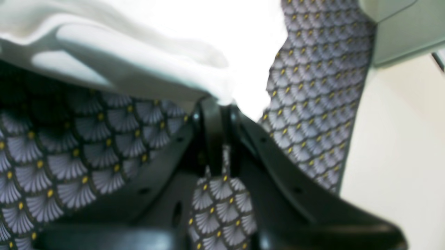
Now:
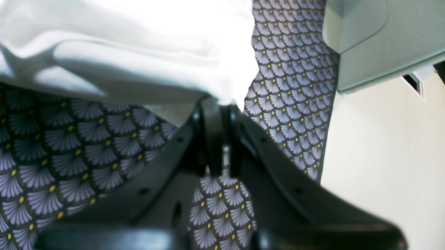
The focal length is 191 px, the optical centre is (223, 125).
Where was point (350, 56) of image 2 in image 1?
[389, 26]
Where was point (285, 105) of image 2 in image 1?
[314, 77]
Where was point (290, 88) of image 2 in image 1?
[320, 59]
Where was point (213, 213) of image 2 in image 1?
[235, 187]
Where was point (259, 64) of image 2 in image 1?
[288, 30]
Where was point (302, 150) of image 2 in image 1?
[330, 127]
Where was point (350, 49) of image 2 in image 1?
[389, 17]
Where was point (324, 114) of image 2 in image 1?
[356, 90]
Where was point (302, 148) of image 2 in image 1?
[331, 126]
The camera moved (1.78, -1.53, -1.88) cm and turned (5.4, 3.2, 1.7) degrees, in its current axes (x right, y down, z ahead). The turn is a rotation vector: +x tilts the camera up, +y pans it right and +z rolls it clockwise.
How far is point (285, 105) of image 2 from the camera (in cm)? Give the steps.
Same point in image 1: (314, 77)
Lens distortion: small
Corrected for the turn = (314, 77) rotated by (-5.4, -3.2, -1.7) degrees = (299, 94)
Disparity in x = 299 - 285 = 14 px
Pixels from centre = 299 - 223 = 76 px
Depth = (focal length * move right - pixels from centre * move ahead) / disparity = (191 * 1.78 - 76 * (-1.88)) / 14 = (339.98 - (-142.88)) / 14 = 482.86 / 14 = 34.5 cm
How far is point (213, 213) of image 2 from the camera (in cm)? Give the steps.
Same point in image 1: (235, 187)
Lens distortion: small
Corrected for the turn = (235, 187) rotated by (-5.4, -3.2, -1.7) degrees = (227, 207)
Disparity in x = 227 - 213 = 14 px
Pixels from centre = 227 - 223 = 4 px
Depth = (focal length * move right - pixels from centre * move ahead) / disparity = (191 * 1.78 - 4 * (-1.88)) / 14 = (339.98 - (-7.52)) / 14 = 347.5 / 14 = 24.8 cm
